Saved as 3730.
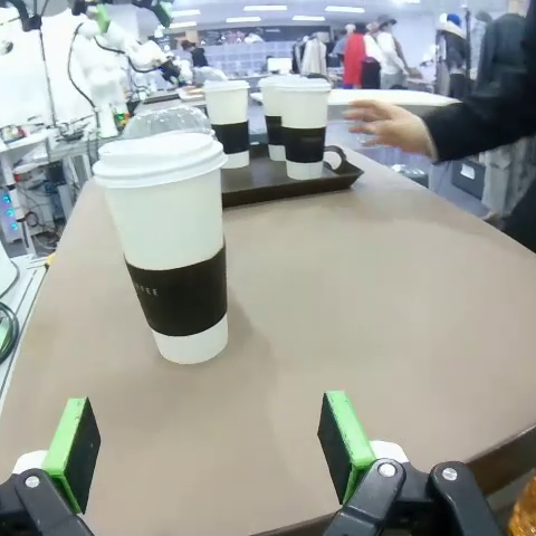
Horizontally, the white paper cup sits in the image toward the left.
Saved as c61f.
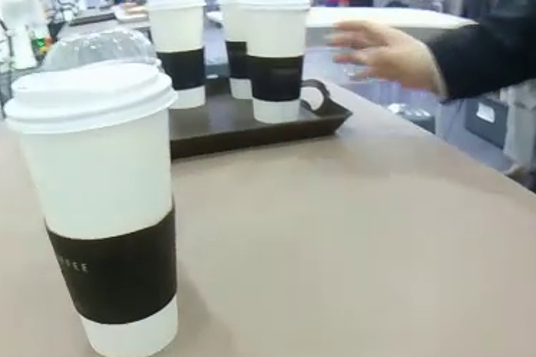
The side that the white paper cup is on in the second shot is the left.
